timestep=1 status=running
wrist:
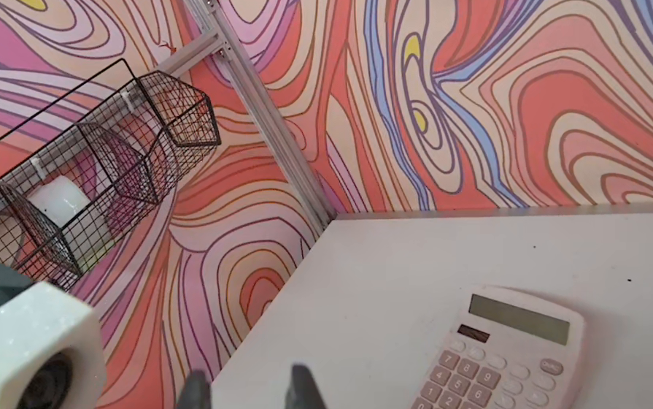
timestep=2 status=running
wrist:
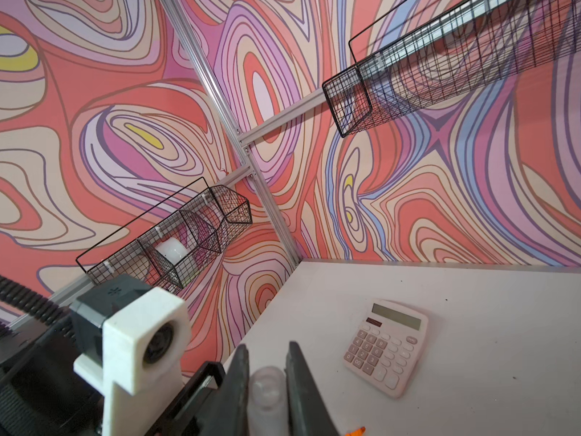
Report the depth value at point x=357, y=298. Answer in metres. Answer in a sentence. Relative to the camera, point x=357, y=298 sits at a depth of 0.642 m.
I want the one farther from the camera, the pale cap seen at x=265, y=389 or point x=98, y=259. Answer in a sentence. Measured from the camera, the farther of the pale cap seen at x=265, y=389 and point x=98, y=259 is point x=98, y=259.
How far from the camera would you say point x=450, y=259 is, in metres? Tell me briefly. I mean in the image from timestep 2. The picture puts point x=450, y=259 at a depth of 0.638 m.
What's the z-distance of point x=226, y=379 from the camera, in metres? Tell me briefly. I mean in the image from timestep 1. From the lens, point x=226, y=379 is about 0.707 m away.
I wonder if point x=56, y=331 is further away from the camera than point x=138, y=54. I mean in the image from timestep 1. no
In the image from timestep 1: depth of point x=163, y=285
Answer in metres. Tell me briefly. The camera is separated from point x=163, y=285 by 0.737 m.
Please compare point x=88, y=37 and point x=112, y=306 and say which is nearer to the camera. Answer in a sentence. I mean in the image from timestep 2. Of point x=112, y=306 and point x=88, y=37, the one nearer the lens is point x=112, y=306.
